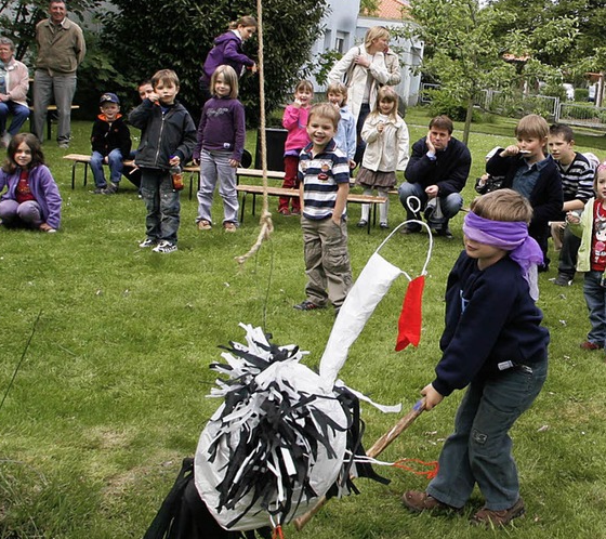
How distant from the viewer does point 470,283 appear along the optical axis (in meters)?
3.36

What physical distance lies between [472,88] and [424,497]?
9.86m

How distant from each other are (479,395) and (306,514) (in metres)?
1.13

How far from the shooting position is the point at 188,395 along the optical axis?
464 cm

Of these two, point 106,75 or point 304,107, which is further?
point 106,75

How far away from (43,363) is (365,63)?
6610 millimetres

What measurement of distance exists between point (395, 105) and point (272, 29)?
21.7ft

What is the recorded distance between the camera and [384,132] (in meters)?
9.40

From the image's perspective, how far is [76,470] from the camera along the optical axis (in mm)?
3739

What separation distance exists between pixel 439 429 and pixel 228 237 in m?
4.42

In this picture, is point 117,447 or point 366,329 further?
point 366,329

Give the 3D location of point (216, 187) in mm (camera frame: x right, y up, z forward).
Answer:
(-1178, 1119, 11167)

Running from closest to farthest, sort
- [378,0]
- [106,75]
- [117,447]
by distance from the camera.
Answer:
[117,447] → [106,75] → [378,0]

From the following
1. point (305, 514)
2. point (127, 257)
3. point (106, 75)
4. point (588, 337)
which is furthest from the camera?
point (106, 75)

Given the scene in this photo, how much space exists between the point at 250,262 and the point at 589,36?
26.8 meters

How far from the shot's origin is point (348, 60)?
34.0ft

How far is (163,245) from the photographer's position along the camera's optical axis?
773 cm

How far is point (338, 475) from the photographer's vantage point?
2.58 metres

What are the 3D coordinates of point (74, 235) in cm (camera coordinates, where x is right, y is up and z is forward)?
(-228, 34, 812)

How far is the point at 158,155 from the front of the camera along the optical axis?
7.53 m

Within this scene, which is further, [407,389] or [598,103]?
[598,103]

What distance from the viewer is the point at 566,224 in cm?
773

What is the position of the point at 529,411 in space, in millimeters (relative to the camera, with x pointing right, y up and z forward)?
(1349, -847, 4797)
